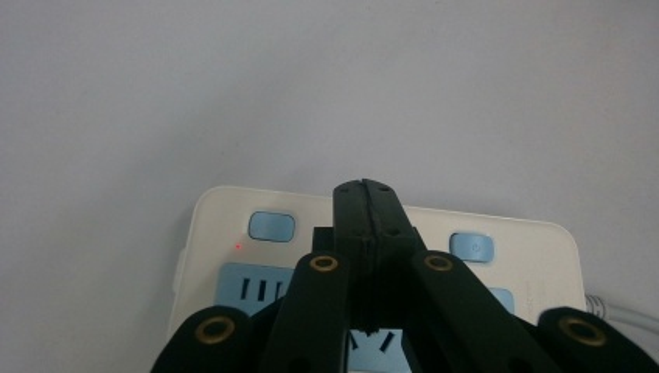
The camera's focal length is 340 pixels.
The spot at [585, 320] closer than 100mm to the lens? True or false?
True.

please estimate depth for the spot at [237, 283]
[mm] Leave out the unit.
128

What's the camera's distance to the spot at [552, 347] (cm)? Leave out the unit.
5.4

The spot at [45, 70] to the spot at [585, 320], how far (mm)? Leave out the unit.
245

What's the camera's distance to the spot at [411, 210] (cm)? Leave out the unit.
14.9

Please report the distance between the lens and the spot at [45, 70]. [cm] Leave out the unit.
17.8

